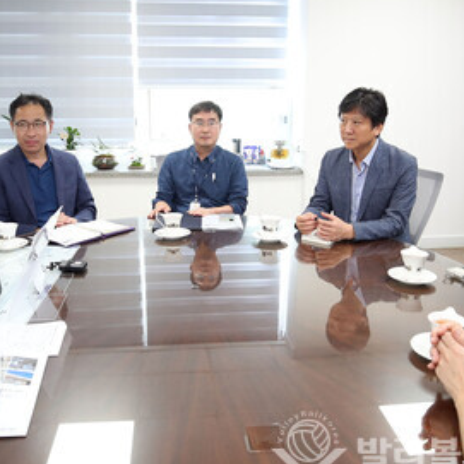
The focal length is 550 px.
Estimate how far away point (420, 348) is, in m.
1.180
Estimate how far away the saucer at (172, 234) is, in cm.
230.3
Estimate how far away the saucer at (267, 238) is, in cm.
219.7
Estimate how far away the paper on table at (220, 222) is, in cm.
252.0
